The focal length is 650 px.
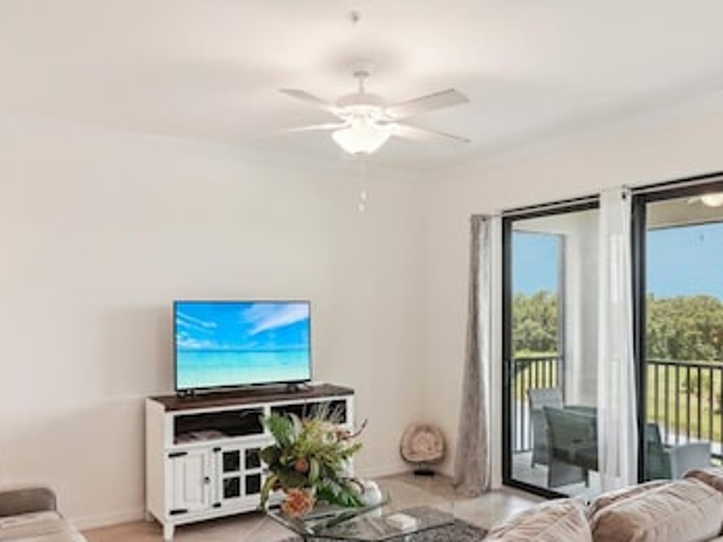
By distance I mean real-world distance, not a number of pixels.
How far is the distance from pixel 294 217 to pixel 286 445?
7.56ft

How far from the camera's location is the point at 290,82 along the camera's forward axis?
3369 millimetres

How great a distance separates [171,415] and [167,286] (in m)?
0.93

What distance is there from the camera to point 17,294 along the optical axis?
3.91m

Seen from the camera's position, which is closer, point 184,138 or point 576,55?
point 576,55

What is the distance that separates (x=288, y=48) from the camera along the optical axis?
2.95 m

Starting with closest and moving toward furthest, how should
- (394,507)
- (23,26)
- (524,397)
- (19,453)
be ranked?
(23,26) → (394,507) → (19,453) → (524,397)

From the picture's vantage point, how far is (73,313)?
13.4ft

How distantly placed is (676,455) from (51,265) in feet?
13.2

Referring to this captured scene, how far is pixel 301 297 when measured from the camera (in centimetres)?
504

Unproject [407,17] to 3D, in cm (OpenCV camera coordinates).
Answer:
(18, -100, 267)

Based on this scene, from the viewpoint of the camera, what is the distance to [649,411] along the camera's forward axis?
13.5ft

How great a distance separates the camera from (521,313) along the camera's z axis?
5066 mm

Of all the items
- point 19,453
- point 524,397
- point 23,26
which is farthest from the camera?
point 524,397

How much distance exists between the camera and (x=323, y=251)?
518 cm

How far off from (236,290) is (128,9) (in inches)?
96.0

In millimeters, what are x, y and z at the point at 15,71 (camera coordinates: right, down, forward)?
(-1694, -968, 3195)

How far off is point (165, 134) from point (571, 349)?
3.18 metres

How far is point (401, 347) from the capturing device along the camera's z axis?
18.3 ft

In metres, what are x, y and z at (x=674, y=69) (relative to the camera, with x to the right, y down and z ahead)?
(1.52, -0.97, 3.31)

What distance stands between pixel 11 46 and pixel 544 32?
2.33 metres

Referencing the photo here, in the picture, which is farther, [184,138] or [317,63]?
[184,138]
